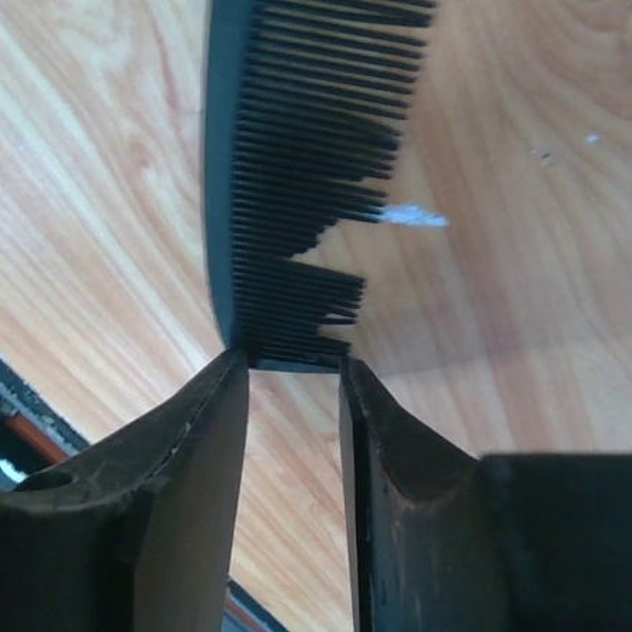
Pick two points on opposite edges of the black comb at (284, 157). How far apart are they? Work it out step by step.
True size ≈ 3.6 cm
Edge pixels: (205, 150), (392, 167)
Size in pixels = √((392 - 205)² + (167 - 150)²) = 188 px
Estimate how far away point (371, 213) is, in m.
0.123
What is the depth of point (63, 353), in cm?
16.2
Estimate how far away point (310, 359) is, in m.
0.149
